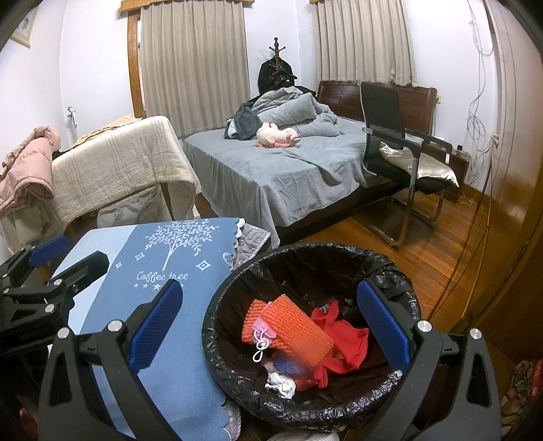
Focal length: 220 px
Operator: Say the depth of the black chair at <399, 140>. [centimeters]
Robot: 88 cm.
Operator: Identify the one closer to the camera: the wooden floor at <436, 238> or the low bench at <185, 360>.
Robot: The low bench.
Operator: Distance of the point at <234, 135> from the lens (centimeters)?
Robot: 173 cm.
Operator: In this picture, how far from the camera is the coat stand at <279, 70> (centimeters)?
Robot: 249 cm.
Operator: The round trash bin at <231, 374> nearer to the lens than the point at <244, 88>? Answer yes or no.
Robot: Yes.
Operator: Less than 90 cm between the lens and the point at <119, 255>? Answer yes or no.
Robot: Yes.
